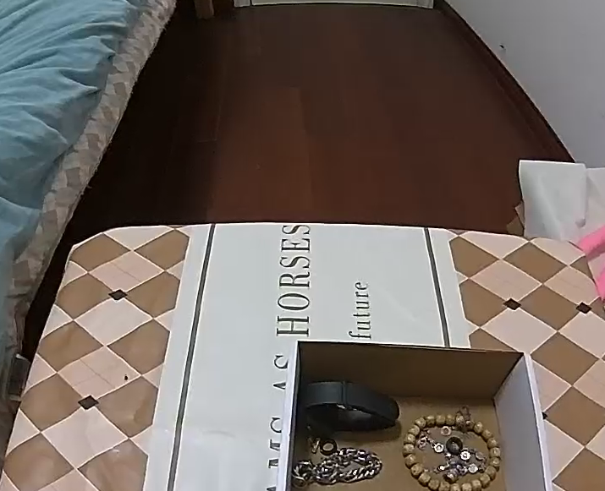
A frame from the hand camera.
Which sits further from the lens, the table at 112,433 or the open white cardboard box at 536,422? the table
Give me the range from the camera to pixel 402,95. 1.688 meters
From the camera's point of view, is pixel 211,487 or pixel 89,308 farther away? pixel 89,308
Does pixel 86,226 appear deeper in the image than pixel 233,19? no
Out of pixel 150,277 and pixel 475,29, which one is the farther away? pixel 475,29
